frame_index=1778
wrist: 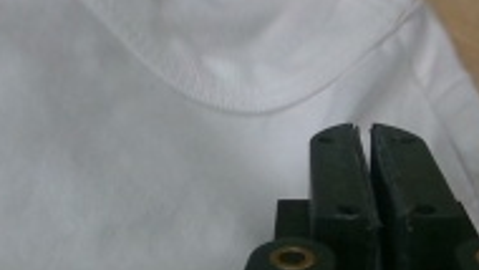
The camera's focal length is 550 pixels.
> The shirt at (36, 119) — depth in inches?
5.0 in
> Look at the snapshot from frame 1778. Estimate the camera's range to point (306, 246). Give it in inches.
2.9 in
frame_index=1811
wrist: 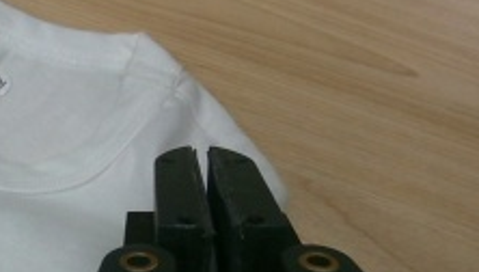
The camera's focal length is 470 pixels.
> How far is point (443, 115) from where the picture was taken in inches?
6.7 in
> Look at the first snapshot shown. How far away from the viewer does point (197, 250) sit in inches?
4.0 in
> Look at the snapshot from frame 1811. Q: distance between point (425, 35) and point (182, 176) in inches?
5.1 in
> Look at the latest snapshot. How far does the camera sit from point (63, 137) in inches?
4.9 in
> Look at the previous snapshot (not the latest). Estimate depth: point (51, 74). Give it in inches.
5.3 in
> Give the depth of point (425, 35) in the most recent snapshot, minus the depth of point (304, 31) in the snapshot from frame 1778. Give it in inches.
2.2 in
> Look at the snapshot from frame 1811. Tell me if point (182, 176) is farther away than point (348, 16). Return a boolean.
False
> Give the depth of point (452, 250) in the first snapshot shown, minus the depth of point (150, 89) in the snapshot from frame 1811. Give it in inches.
-2.3 in
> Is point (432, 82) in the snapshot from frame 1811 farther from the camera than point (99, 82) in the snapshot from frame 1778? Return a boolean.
True
